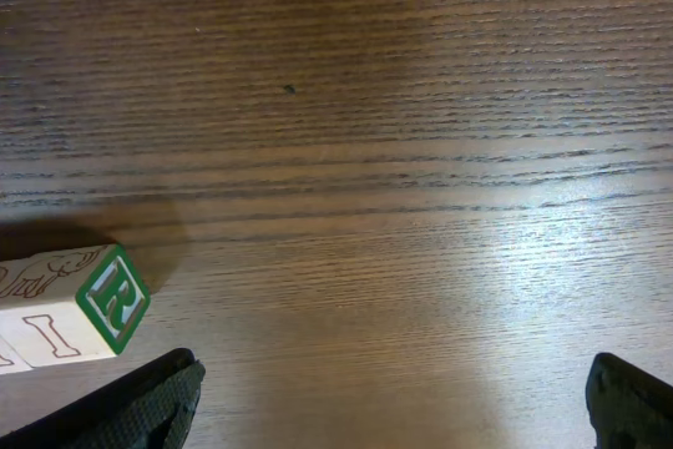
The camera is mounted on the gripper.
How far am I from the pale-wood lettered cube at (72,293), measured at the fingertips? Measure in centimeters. 10.5 centimeters
